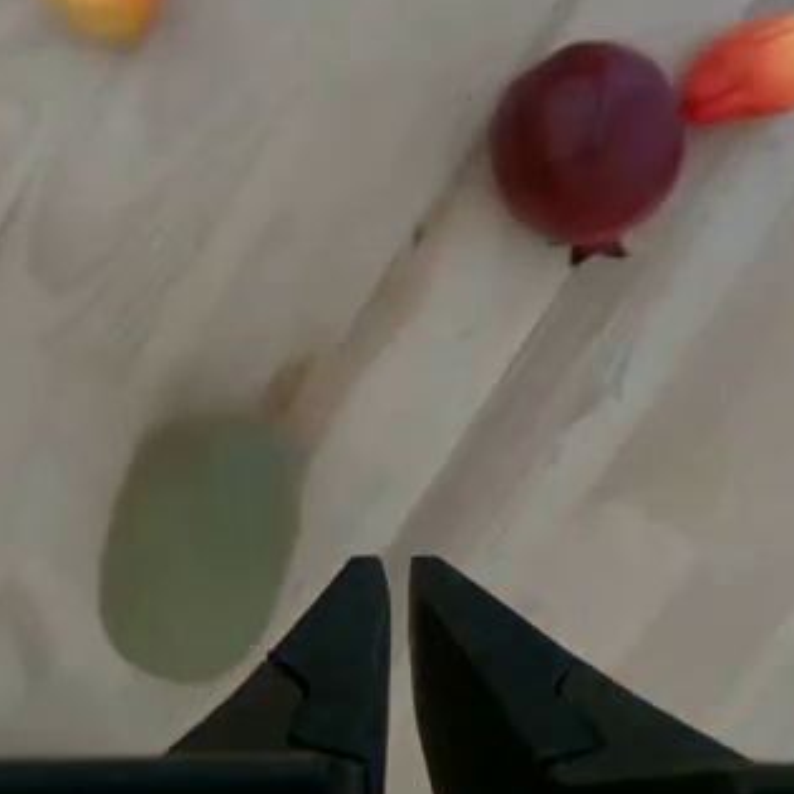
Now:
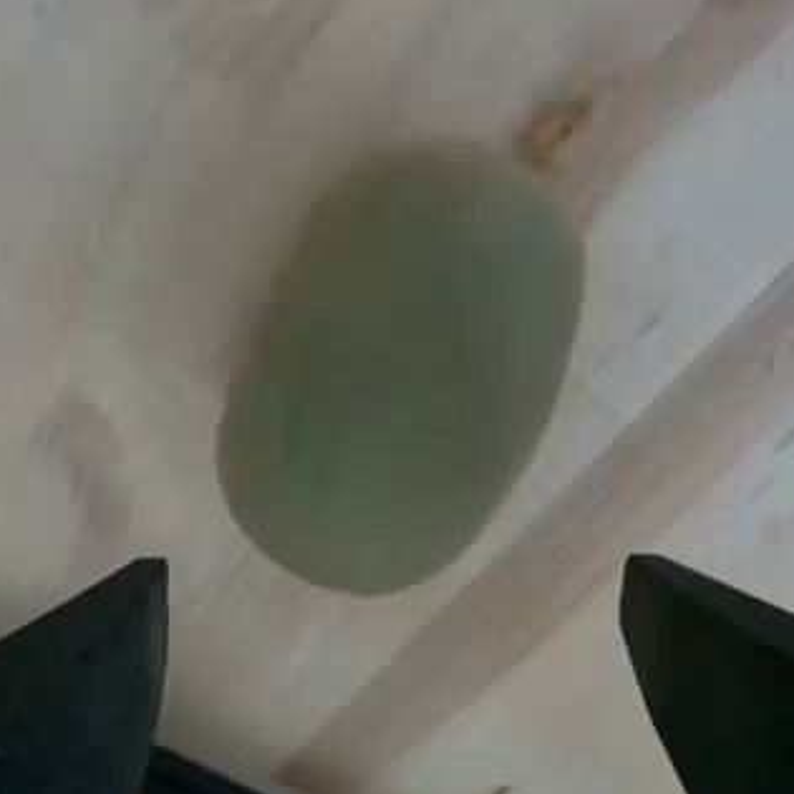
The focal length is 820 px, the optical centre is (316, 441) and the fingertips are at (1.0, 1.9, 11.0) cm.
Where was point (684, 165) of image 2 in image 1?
[374, 393]
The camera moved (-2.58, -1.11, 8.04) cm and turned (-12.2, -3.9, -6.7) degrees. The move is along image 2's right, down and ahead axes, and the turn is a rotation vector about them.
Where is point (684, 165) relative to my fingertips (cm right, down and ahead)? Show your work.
Match in image 1: (374, 393)
Lens distortion: small
Corrected for the turn = (374, 393) rotated by (12.2, 3.9, 6.7) degrees = (450, 223)
Shift in x = 450 - 684 = -234 px
Pixels from centre = 450 - 316 = 134 px
Depth = (focal length × move right - pixels from centre × move ahead) / shift = (820 × (-2.58) - 134 × 8.04) / (-234) = (-2115.6 - 1077.36) / (-234) = -3192.96 / (-234) = 13.6 cm
Right of the camera = (x - centre x) × depth / focal length = (684 - 316) × 13.6 / 820 = 6.1 cm
Down from the camera = (y - centre y) × depth / focal length = (165 - 441) × 13.6 / 820 = -4.6 cm
Offset = (right, down, depth) - fingertips = (6.1, -4.6, 13.6) - (1.0, 1.9, 11.0) = (5.1, -6.5, 2.6) cm
Between the fingers? no
